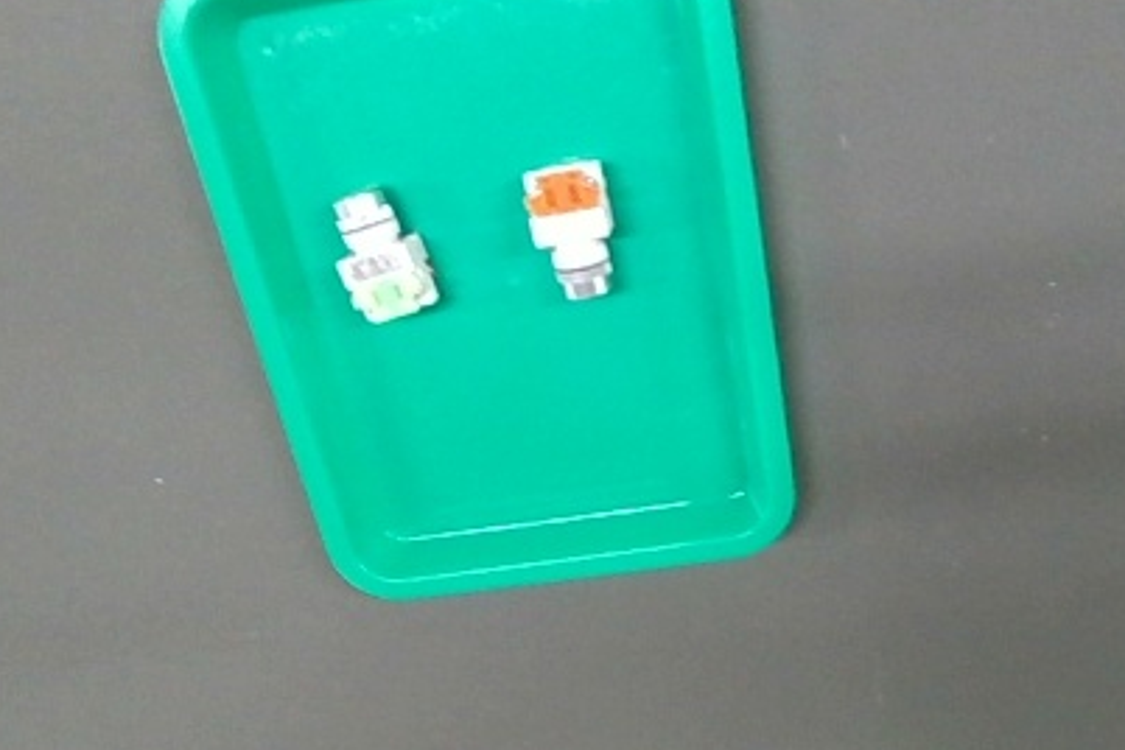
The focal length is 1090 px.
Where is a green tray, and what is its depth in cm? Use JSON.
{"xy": [519, 432], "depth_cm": 61.0}
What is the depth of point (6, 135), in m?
0.549
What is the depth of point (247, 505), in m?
0.636
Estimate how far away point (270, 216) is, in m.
0.555
